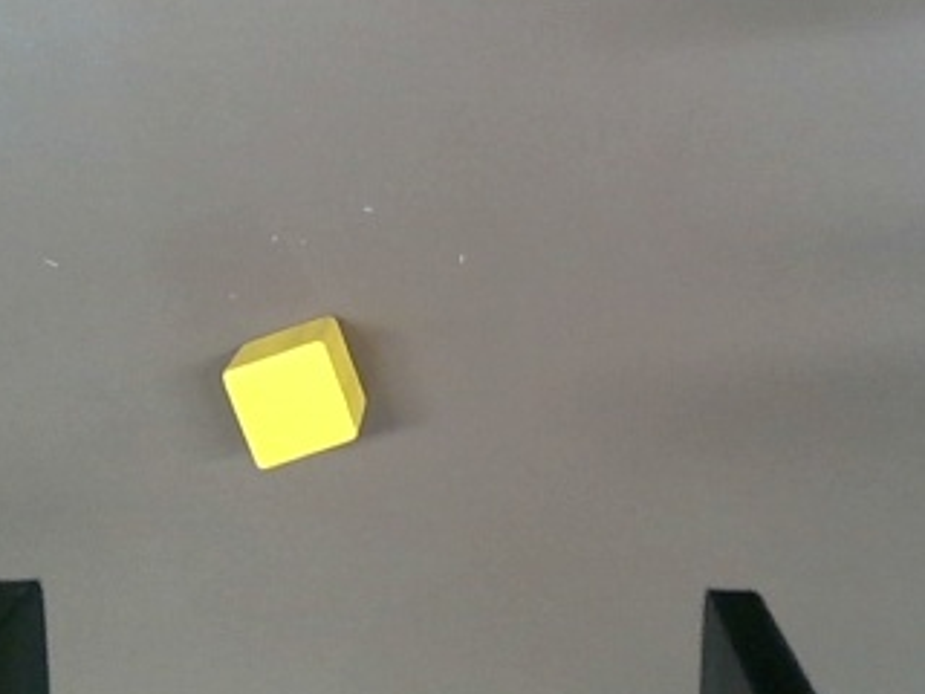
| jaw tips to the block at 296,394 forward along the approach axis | 33 cm |
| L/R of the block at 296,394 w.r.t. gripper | left |
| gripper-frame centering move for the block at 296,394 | left: 6 cm and down: 6 cm |
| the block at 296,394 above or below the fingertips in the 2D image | above |
